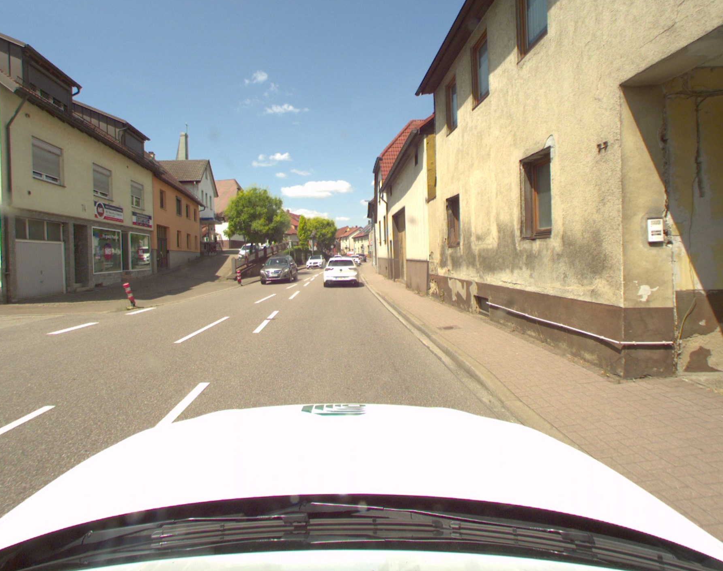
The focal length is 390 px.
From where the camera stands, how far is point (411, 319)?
8.82m

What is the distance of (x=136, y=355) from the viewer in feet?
20.0

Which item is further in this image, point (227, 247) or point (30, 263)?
point (227, 247)

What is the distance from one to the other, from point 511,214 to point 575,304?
208 cm

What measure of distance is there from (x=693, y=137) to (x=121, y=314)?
13.1 meters

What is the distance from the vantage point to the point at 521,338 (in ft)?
20.7

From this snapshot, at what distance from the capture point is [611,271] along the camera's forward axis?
450cm

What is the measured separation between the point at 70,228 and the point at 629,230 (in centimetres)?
1868

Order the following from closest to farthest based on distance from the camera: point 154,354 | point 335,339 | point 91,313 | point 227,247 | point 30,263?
point 154,354, point 335,339, point 91,313, point 30,263, point 227,247

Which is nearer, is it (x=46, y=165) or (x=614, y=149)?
(x=614, y=149)

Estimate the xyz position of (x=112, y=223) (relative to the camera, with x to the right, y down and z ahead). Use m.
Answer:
(-12.61, -3.08, 18.63)

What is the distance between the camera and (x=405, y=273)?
752 inches

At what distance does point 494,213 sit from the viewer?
24.0ft

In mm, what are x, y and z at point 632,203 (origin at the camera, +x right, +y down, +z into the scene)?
(2813, -859, 4339)

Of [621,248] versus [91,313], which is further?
[91,313]

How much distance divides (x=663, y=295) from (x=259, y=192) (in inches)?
1191

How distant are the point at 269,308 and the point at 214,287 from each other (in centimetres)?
1088

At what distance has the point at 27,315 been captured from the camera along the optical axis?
35.0 feet

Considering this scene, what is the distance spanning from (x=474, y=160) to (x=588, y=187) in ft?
12.2

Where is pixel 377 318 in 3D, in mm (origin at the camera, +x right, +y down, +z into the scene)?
(347, 768, 9597)

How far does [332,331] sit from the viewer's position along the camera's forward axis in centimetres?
802

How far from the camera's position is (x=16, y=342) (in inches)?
292

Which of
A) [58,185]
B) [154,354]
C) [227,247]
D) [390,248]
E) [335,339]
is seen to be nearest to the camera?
[154,354]
